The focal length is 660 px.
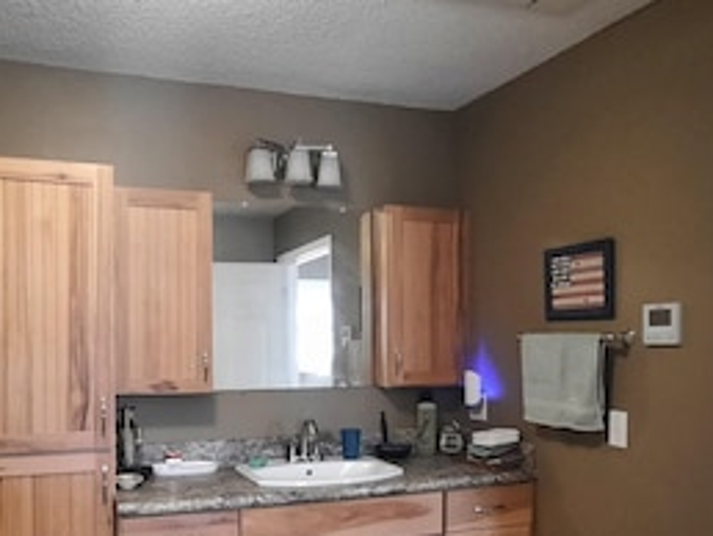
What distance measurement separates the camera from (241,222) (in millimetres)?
2914

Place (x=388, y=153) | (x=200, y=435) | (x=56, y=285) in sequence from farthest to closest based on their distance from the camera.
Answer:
1. (x=388, y=153)
2. (x=200, y=435)
3. (x=56, y=285)

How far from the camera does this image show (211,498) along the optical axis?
2.18m

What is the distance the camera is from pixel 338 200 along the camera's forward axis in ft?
10.3

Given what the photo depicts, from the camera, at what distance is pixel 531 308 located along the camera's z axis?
2823 millimetres

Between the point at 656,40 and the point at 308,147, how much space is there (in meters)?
1.39

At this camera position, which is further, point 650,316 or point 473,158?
point 473,158

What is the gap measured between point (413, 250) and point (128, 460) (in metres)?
1.55

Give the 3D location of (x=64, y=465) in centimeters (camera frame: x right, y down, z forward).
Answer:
(-99, 67, 207)

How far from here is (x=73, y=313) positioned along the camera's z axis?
7.00 ft

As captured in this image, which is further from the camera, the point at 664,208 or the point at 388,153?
the point at 388,153

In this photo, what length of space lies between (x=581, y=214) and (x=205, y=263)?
147cm

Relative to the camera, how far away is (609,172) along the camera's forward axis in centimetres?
252

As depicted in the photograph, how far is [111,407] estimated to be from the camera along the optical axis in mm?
2164

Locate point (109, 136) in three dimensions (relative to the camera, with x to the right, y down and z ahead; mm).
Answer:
(-1044, -525, 2713)

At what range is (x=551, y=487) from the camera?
2656 mm

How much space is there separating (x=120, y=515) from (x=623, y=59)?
2346 millimetres

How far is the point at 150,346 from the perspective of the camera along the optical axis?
8.37 ft

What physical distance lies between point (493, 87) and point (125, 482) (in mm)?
2305

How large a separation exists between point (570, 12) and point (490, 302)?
1.22m

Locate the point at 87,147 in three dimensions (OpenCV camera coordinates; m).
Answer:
(-1.12, -0.47, 2.67)

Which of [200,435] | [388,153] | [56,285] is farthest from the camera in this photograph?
[388,153]

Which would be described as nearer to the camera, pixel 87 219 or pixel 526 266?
pixel 87 219
